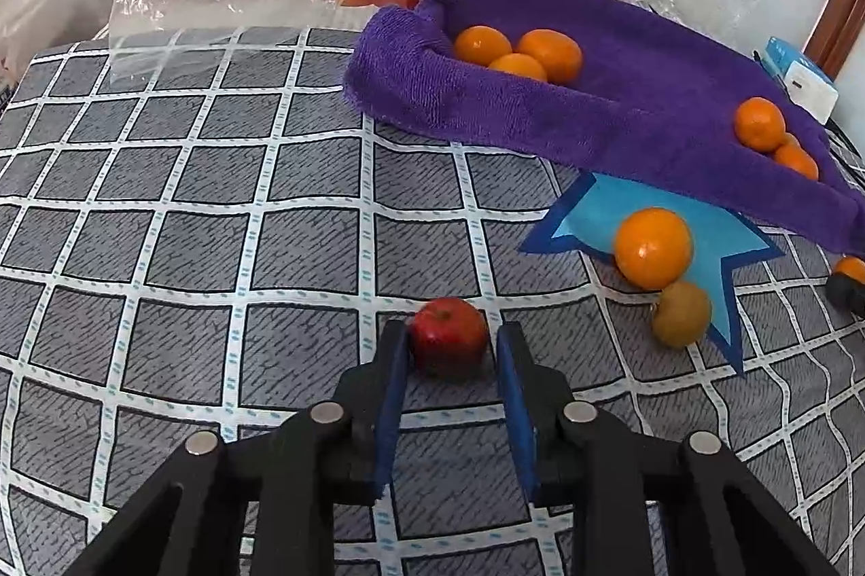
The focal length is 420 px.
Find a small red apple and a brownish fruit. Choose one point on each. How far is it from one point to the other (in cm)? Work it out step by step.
Small red apple: at (449, 333), depth ≈ 11.2 cm
Brownish fruit: at (681, 314), depth ≈ 13.1 cm
Offset in the image plane ≈ 8.3 cm
Depth offset = 13.1 - 11.2 = 1.9 cm
Straight-line distance = √(offset in the image plane² + depth offset²) = √(8.3² + 1.9²) = 8.5 cm
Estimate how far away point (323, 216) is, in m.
0.15
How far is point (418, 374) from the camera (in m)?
0.12
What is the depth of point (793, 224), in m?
0.20
